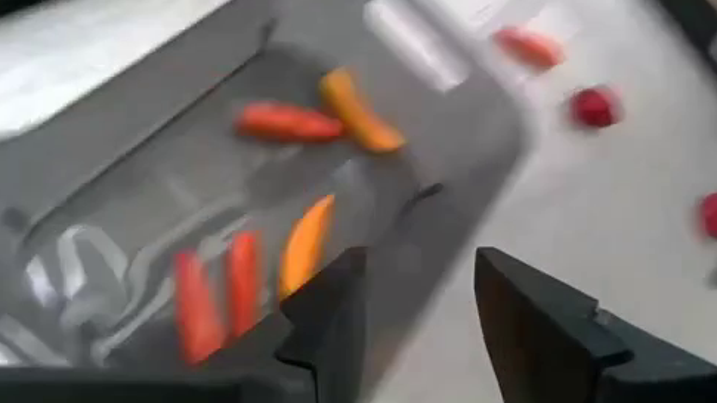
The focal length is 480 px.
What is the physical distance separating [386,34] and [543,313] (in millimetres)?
194

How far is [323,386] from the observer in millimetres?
63

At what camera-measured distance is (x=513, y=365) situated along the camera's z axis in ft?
0.28

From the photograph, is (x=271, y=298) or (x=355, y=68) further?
(x=355, y=68)

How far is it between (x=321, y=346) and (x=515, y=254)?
0.25m

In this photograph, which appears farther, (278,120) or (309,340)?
(278,120)

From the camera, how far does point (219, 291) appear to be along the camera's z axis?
21.6 centimetres

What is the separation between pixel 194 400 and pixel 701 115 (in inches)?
20.13

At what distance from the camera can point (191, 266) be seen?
0.710 ft

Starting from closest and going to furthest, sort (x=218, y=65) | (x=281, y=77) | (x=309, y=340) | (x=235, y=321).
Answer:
1. (x=309, y=340)
2. (x=235, y=321)
3. (x=218, y=65)
4. (x=281, y=77)

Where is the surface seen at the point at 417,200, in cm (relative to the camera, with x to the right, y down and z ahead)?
(3.4, -0.1, 27.3)

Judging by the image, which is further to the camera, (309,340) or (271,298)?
(271,298)

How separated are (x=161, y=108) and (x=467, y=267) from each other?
181mm

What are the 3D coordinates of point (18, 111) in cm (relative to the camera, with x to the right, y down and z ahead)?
(-14.6, -3.9, 21.0)

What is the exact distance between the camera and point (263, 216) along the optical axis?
23.6 centimetres

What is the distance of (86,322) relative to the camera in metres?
0.20

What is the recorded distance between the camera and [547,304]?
75mm

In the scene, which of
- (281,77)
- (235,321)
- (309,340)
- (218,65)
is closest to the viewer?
(309,340)

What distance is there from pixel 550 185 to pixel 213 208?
0.717 feet

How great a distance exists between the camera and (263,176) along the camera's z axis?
24.2 cm

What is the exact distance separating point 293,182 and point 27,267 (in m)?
0.12

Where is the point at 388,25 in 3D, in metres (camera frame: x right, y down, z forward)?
(0.015, -0.086, 0.233)

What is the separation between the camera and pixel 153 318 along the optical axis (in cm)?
20.4
